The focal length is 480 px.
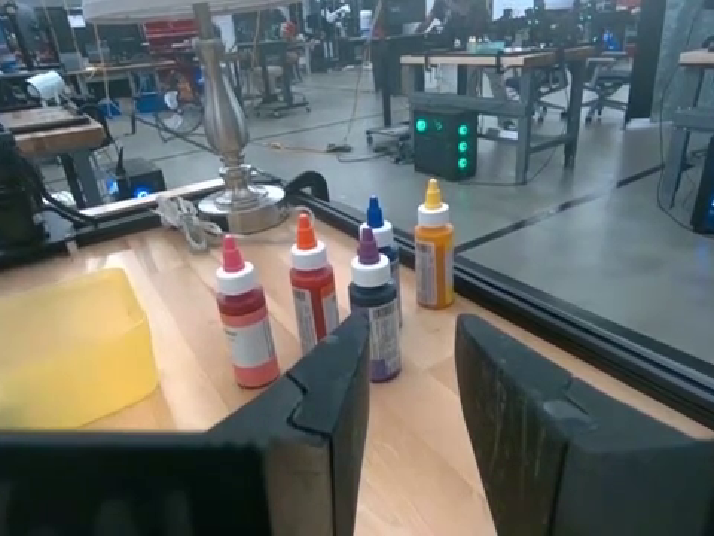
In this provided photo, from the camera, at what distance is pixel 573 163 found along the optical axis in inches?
167.25

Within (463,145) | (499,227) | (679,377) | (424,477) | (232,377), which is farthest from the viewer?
(463,145)

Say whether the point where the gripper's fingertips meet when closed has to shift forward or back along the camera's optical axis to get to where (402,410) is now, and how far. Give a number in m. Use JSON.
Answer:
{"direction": "forward", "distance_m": 0.233}

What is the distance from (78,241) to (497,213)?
302.9 centimetres

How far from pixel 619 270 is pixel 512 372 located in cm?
281.5

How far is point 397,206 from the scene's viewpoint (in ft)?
11.692

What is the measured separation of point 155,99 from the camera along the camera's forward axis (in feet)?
15.582

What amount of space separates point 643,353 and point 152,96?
17.095ft

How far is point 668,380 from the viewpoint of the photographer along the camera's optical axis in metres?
0.327

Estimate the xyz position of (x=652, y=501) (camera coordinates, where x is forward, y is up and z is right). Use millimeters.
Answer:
(44, -22, 27)

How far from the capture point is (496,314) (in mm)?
441

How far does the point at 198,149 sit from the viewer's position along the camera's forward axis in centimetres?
443.3

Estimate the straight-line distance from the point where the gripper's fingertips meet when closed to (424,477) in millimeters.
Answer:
214

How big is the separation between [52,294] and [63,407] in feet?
0.378

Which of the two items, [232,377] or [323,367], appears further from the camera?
[232,377]

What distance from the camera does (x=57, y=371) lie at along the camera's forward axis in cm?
33.0

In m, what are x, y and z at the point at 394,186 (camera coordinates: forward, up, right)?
(3.973, 0.671, 0.315)

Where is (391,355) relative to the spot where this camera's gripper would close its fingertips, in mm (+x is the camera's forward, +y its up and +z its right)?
(253, -47, 15)

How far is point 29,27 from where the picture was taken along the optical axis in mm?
3286

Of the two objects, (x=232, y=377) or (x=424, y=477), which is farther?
(x=232, y=377)

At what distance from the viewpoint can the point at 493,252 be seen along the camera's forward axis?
284.4cm

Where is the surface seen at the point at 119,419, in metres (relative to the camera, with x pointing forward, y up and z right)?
(0.357, -0.112, -0.177)

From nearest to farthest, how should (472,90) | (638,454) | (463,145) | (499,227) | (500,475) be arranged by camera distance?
(638,454)
(500,475)
(499,227)
(463,145)
(472,90)

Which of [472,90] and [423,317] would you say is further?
[472,90]

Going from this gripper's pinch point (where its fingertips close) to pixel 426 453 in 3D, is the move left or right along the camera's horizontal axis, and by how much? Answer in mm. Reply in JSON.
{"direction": "right", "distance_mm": 33}

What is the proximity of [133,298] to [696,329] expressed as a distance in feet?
7.581

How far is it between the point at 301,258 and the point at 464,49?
411.1 centimetres
